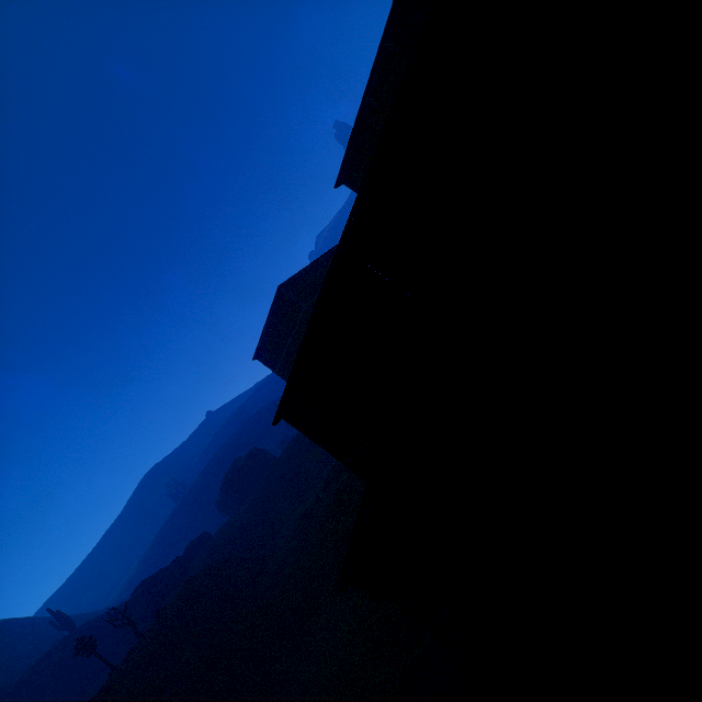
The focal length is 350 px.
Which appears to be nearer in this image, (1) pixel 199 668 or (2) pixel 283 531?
(1) pixel 199 668

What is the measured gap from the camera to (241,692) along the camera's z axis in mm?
17062

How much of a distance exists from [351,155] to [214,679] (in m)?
25.4

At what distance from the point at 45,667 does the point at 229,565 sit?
26918 mm

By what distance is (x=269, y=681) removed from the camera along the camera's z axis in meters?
17.3

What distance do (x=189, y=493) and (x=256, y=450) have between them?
31955 millimetres

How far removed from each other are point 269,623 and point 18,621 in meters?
66.8

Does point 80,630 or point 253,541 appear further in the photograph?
point 80,630

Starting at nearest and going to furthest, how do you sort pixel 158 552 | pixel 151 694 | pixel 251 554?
pixel 151 694
pixel 251 554
pixel 158 552

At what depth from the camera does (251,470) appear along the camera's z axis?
2048 inches

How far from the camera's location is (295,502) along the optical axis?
38531 millimetres

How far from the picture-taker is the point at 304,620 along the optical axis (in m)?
18.3

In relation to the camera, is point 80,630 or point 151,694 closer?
point 151,694

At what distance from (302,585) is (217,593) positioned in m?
9.79

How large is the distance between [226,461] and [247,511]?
112ft

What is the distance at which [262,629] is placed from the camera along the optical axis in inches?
783

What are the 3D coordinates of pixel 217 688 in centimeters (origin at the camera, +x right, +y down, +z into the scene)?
(-661, 1673, 1741)

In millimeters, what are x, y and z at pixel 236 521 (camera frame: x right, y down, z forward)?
(-13573, 20197, 41562)

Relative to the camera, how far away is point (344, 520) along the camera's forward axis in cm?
1886

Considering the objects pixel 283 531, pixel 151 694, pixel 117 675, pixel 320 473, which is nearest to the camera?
pixel 151 694

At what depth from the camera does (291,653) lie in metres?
17.9

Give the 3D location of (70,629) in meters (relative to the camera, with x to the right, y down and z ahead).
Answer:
(-33.46, 33.20, 41.91)

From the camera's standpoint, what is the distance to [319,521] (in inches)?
948
